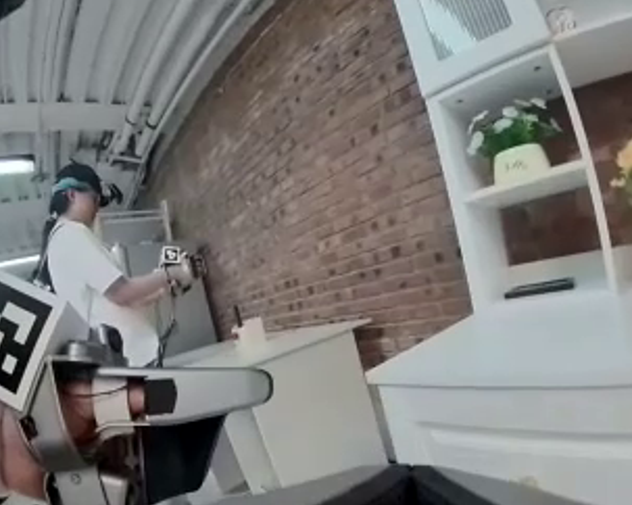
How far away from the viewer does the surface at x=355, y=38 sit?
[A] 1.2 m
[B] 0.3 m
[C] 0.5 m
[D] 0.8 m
[A]
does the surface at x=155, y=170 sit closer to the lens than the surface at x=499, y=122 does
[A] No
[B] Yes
[A]
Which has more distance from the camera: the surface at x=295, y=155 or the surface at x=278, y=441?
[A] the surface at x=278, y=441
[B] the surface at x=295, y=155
[B]
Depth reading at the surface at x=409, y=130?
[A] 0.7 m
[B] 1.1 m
[B]
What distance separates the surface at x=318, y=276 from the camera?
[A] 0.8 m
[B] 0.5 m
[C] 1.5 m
[C]
